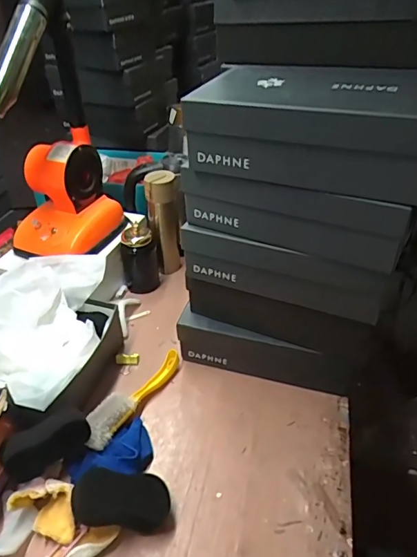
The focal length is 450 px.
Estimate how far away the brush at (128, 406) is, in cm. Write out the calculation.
Edges: (176, 350), (86, 444)
Real size across the view ≈ 22.2 cm
Apparent size = √((176 - 86)² + (444 - 350)²) = 130 px
Depth = focal length · real size / apparent size = 450 · 22.2 / 130 = 76.8 cm
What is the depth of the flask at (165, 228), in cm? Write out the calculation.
Edges: (159, 170), (171, 274)
Real size across the view ≈ 23.5 cm
Apparent size = √((171 - 159)² + (274 - 170)²) = 105 px
Depth = focal length · real size / apparent size = 450 · 23.5 / 105 = 100.7 cm
